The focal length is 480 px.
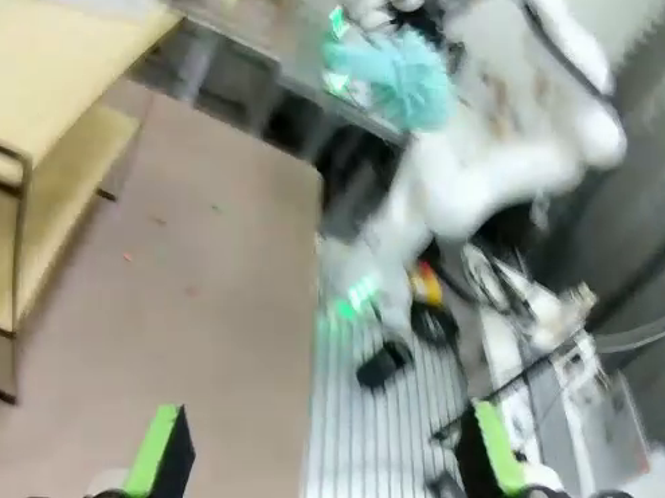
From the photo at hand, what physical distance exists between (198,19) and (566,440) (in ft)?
5.787

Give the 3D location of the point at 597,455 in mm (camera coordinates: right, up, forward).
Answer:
(667, -494, 1004)

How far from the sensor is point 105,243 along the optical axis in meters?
0.727

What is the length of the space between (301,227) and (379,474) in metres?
0.534

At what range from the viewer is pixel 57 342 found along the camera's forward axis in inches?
22.20

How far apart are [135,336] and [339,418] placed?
40.3 cm

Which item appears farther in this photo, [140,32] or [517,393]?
[517,393]

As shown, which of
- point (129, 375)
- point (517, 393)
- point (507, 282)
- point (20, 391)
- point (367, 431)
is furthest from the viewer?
point (507, 282)

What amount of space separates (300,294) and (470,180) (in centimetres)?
39.7

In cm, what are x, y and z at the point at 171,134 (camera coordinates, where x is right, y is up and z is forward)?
(-36.1, 26.4, 104.0)

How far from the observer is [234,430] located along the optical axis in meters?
0.622

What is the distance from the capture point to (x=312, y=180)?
4.008 ft

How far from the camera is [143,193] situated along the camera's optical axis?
0.858 m

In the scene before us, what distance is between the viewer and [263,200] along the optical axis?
104.3 cm

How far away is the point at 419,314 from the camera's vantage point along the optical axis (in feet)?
3.958

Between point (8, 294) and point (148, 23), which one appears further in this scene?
point (148, 23)

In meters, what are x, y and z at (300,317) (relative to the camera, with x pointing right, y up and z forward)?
(-0.056, -0.120, 0.845)

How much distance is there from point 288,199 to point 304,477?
642mm

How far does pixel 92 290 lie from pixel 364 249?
61.9 centimetres

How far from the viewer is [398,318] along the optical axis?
3.721 ft

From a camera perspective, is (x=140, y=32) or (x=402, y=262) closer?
(x=140, y=32)

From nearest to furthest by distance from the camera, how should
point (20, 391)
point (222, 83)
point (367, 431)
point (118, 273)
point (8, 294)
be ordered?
point (8, 294), point (20, 391), point (118, 273), point (367, 431), point (222, 83)

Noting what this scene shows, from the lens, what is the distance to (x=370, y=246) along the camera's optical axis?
3.577 ft
